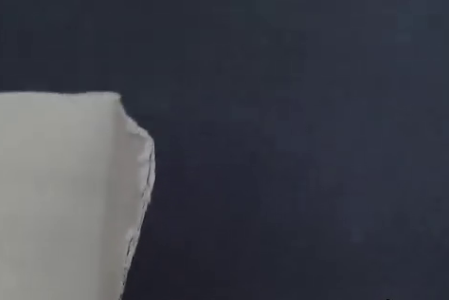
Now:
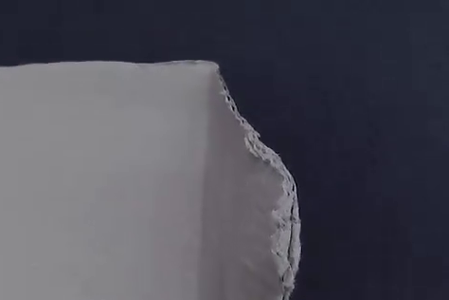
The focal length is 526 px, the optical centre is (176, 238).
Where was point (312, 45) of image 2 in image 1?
[208, 97]
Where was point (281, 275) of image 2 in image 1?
[141, 194]
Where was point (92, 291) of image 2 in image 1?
[18, 269]
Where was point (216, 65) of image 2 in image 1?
[118, 96]
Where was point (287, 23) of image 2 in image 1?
[189, 79]
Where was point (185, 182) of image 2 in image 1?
[91, 182]
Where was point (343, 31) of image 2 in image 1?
[236, 85]
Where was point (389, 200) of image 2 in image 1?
[269, 221]
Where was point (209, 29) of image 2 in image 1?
[124, 85]
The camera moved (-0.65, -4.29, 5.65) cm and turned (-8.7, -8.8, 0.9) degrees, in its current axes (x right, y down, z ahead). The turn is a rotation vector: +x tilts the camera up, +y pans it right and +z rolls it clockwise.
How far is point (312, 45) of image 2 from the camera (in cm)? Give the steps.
Same point in image 1: (208, 97)
Lens distortion: too large to triangulate
Depth: about 30.4 cm
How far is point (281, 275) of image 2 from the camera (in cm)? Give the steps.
Same point in image 1: (141, 194)
Lens distortion: small
With the camera's turn undone = (141, 194) rotated by (8.7, 8.8, -0.9) degrees = (221, 112)
Parallax in y = 112 - 275 = -163 px
Pixels from centre = 112 - 238 = -126 px
Depth = (focal length * move down - pixels from centre * move ahead) / parallax = (526 * (-4.29) - (-126) * 5.65) / (-163) = (-2256.54 - (-711.9)) / (-163) = -1544.64 / (-163) = 9.5 cm
